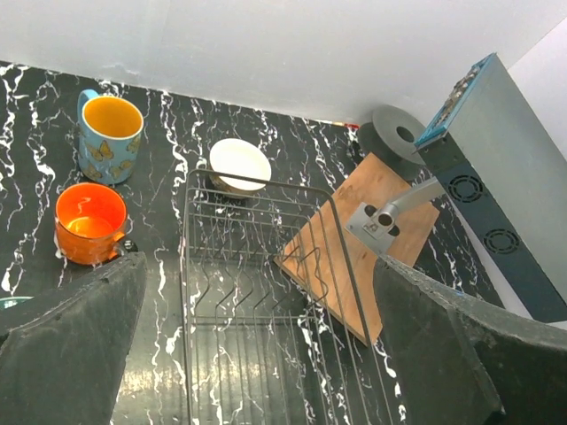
How far from the camera would you say point (66, 351) is? Use cm.
Answer: 8.6 cm
Depth estimate for point (362, 142), please. Use cm.
Answer: 98.6 cm
Give me the depth of point (298, 322). Use cm.
Answer: 62.5 cm
